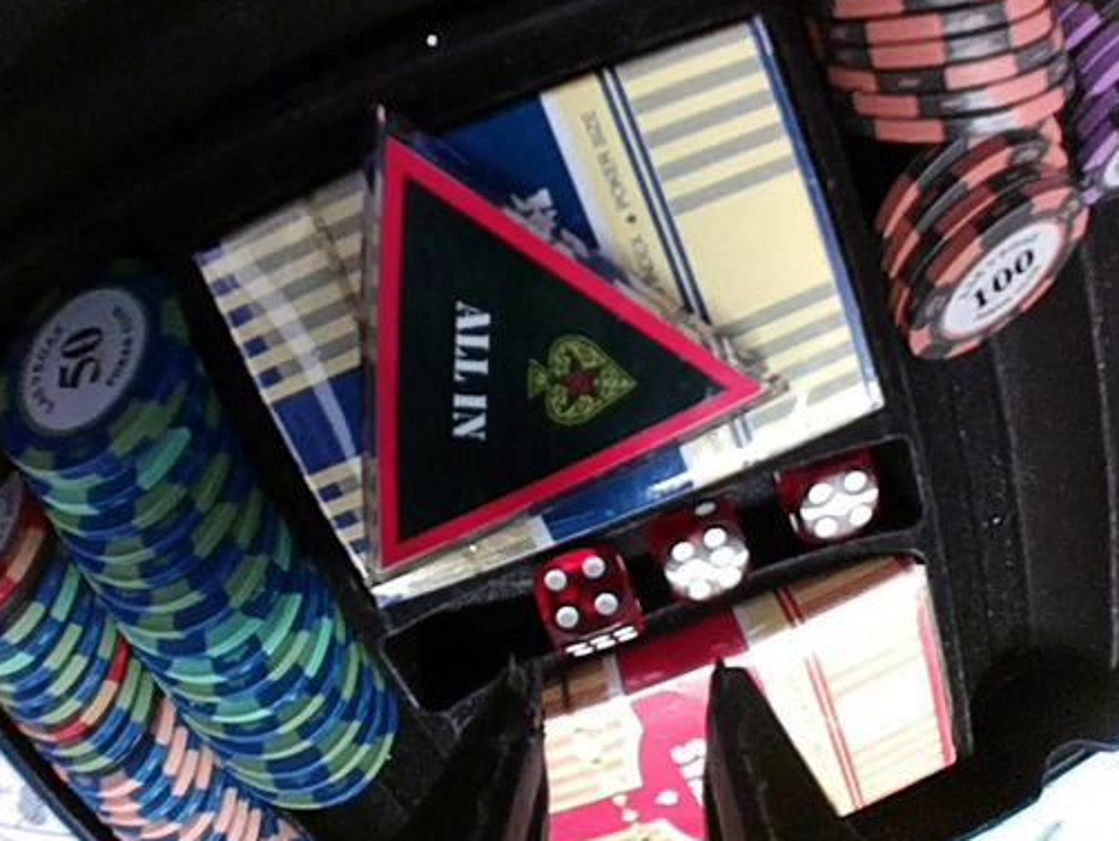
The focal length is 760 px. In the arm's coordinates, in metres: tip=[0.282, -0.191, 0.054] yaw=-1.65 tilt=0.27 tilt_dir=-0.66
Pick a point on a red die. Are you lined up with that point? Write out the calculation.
Red die: pixel (589, 603)
Spot straight below the gripper: (598, 575)
Offset right in the image ~ -0.002 m
Offset up in the image ~ -0.006 m
Image right, in the arm's axes = (cos(yaw), sin(yaw)) = (cos(-1.65), sin(-1.65)) = (-0.079, -0.997)
Image up, in the arm's axes = (-sin(yaw), cos(yaw)) = (0.997, -0.079)
Move = offset right * image right + offset up * image up = -0.002 * (-0.079, -0.997) + (-0.006) * (0.997, -0.079) = (-0.006, 0.002) m
Target = tip + move = (0.282, -0.191) + (-0.006, 0.002) = (0.276, -0.189) m
Length of the move = sqrt((-0.006)**2 + 0.002**2) = 0.006 m
Lined up (within 0.02 m)? 0.006 < 0.02, so yes
